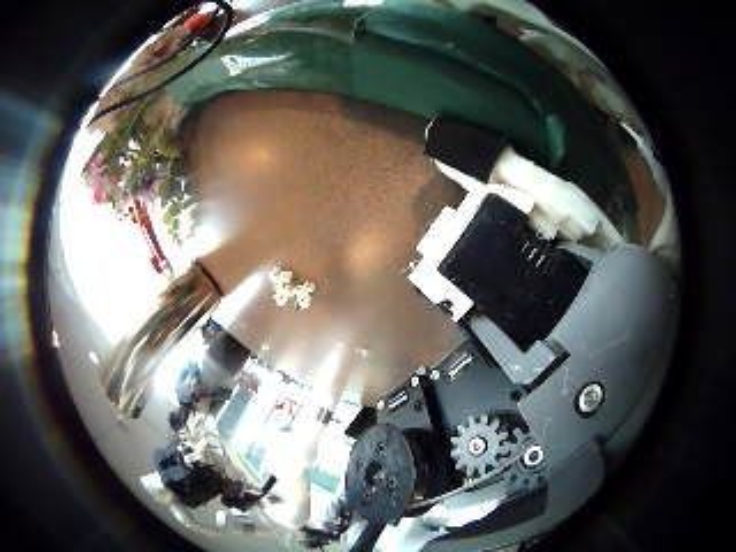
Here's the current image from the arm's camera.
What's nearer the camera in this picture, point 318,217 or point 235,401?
point 318,217
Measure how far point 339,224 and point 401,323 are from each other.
roughly 8 cm
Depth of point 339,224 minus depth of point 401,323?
roughly -3 cm
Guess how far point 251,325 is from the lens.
roughly 27 cm
